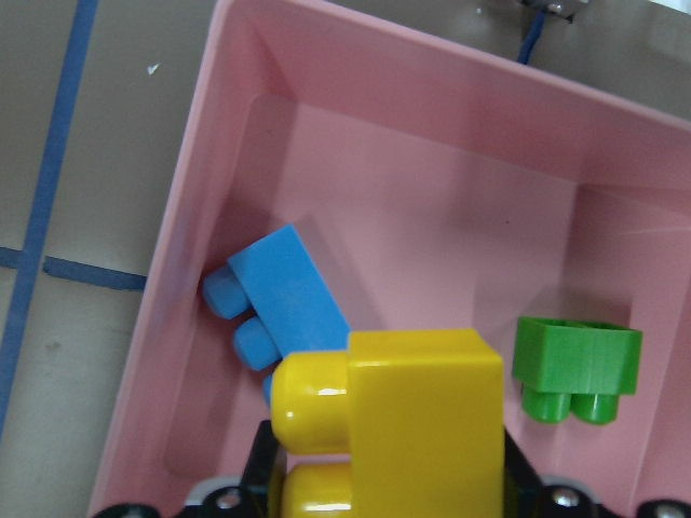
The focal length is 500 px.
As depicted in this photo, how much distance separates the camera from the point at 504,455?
128 millimetres

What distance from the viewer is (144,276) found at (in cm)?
28.0

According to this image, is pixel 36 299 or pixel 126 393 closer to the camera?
pixel 126 393

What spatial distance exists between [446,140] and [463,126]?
2.6cm

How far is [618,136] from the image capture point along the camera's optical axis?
23.8 cm

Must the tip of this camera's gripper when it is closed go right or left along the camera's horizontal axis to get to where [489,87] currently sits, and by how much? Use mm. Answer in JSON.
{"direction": "right", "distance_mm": 49}

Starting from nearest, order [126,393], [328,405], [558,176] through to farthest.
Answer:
[328,405] < [126,393] < [558,176]

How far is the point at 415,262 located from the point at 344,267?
0.043 m

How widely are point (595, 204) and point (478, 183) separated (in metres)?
0.079

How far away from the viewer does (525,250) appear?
0.311 metres

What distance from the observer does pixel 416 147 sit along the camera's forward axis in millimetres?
298

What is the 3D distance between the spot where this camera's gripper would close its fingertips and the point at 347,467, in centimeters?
2.9

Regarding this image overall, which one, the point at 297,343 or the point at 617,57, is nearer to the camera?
the point at 297,343

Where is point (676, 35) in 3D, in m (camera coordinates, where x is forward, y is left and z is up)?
(0.322, -0.212, 0.146)

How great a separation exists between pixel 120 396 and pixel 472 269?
206mm

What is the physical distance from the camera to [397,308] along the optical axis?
0.985 ft

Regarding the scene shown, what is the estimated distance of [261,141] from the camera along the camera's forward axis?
28.5 cm

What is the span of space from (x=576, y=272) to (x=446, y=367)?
23.4 cm

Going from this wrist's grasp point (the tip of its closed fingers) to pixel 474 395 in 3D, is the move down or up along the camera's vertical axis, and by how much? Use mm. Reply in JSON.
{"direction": "up", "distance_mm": 26}

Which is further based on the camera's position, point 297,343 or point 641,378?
point 641,378

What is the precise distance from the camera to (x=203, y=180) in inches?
8.45

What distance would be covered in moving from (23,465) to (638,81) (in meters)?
0.433

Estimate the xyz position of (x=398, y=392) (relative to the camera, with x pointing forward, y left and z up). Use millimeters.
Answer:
(119, -12, -31)

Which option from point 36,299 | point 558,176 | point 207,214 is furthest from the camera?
point 558,176

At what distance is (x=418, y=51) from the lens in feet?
0.663

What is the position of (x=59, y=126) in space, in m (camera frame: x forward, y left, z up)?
(0.271, 0.156, 0.073)

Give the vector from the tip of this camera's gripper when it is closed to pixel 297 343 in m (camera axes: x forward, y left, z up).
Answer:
(0.099, 0.039, 0.015)
